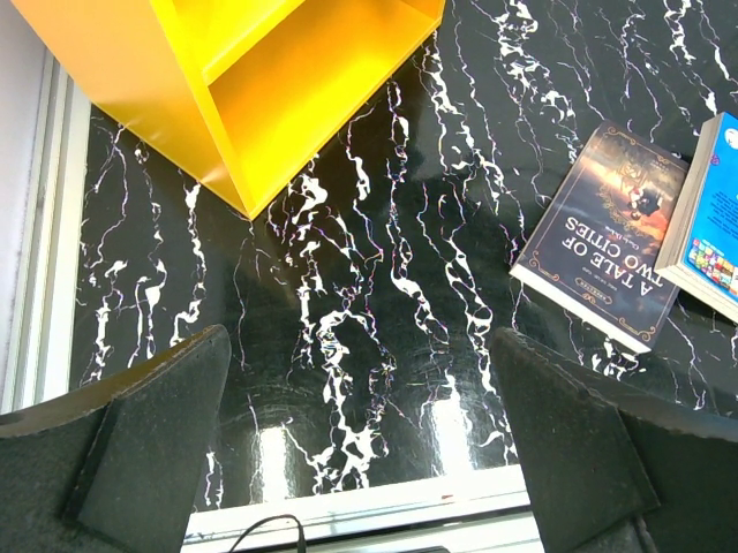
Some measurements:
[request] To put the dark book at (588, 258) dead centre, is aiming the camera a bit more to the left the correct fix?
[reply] no
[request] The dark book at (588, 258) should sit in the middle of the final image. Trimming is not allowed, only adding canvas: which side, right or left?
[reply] right
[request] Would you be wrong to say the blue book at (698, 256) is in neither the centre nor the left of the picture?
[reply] no
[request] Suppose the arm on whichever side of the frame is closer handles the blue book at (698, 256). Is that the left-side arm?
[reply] no
